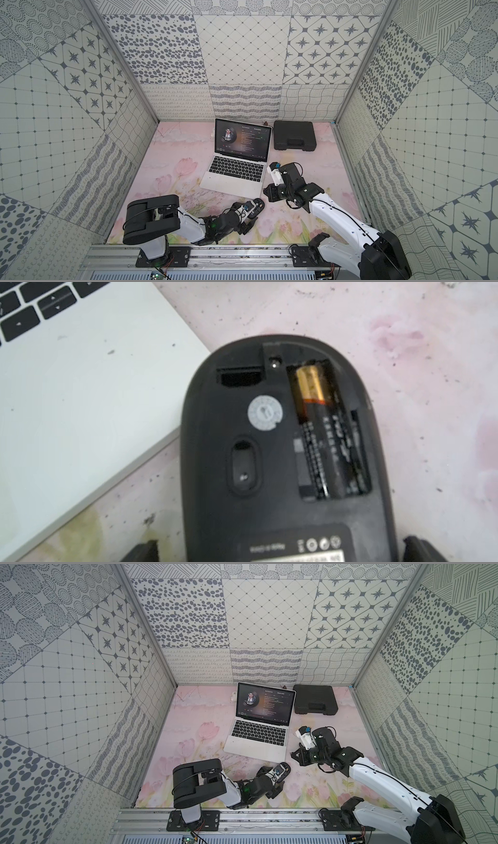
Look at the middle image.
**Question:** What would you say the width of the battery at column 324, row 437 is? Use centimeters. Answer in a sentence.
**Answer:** The real width of the battery at column 324, row 437 is roughly 1.3 cm.

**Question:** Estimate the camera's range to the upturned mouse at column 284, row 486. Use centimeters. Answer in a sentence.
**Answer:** The upturned mouse at column 284, row 486 has a depth from the camera of 8.9 cm.

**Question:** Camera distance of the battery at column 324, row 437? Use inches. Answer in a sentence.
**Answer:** Relative to the camera, the battery at column 324, row 437 sits at a depth of 3.7 in.

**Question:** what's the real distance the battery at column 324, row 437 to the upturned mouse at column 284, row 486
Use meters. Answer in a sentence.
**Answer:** The distance from the battery at column 324, row 437 to the upturned mouse at column 284, row 486 is 0.018 m.

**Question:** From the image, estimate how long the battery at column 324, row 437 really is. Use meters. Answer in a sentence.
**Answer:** Physically, the battery at column 324, row 437 is about 0.039 m in length.

